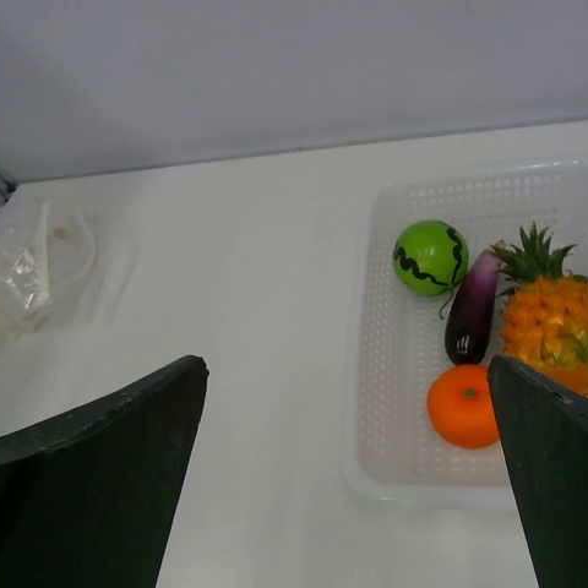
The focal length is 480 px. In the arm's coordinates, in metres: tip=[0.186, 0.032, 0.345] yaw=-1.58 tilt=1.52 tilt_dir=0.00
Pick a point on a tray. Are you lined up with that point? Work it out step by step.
Tray: pixel (364, 368)
Going straight down, the gripper lands at: (430, 550)
Offset right in the picture ≈ -0.039 m
Offset up in the picture ≈ 0.134 m
Picture right, in the arm's axes = (cos(yaw), sin(yaw)) = (cos(-1.58), sin(-1.58)) = (-0.009, -1.000)
Picture up, in the arm's axes = (-sin(yaw), cos(yaw)) = (1.000, -0.009)
Move = offset right × picture right + offset up × picture up = -0.039 × (-0.009, -1.000) + 0.134 × (1.000, -0.009) = (0.134, 0.038) m
Goal = tip + move = (0.186, 0.032) + (0.134, 0.038) = (0.320, 0.070) m
Length of the move = √(0.134² + 0.038²) = 0.139 m
Lined up (within 0.02 m)? 0.139 ≥ 0.02, so no
